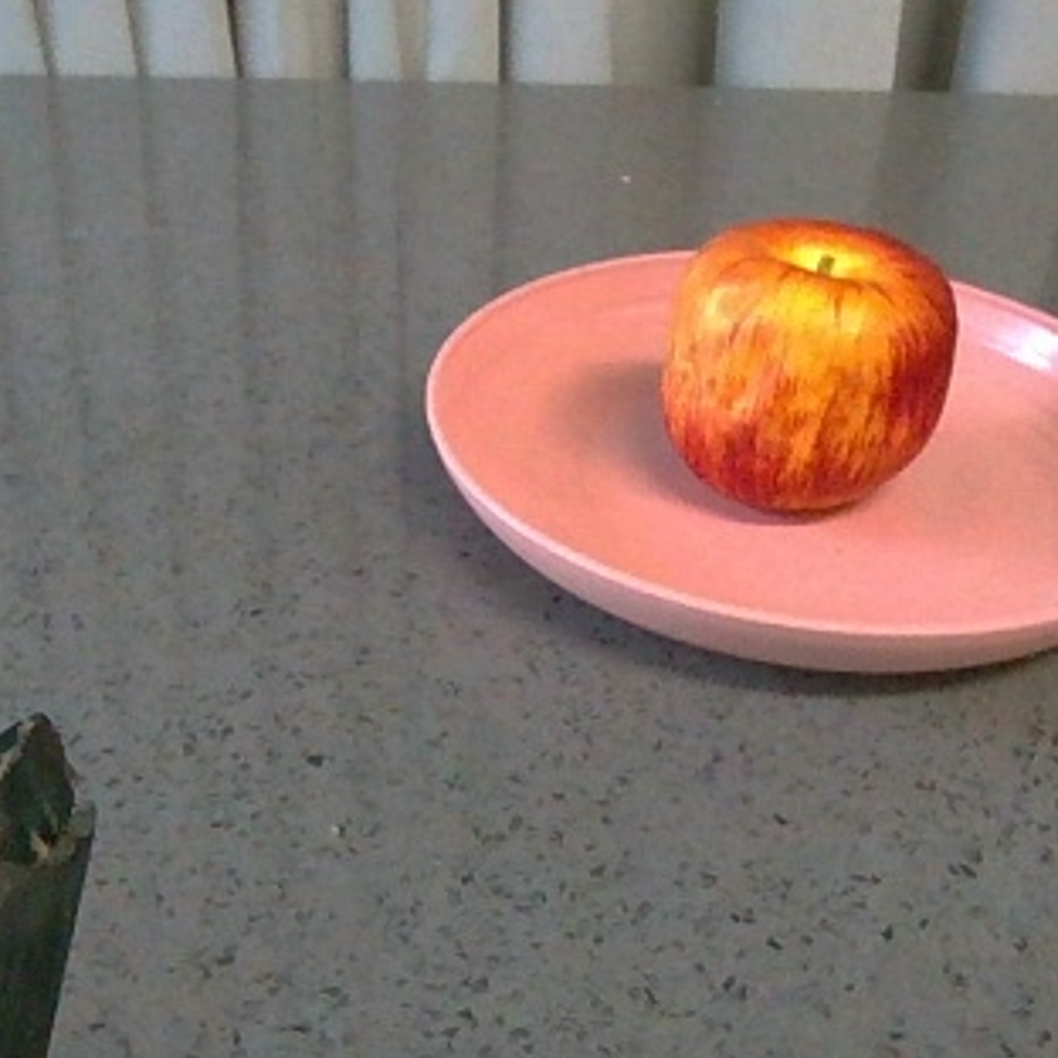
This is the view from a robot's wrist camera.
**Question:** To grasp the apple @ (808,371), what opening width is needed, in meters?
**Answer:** 0.067 m

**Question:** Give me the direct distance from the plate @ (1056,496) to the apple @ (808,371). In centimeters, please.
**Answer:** 9.2 cm

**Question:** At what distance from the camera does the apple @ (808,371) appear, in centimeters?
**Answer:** 30.3 cm

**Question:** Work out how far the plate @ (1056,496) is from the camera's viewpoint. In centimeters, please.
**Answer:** 34.8 cm

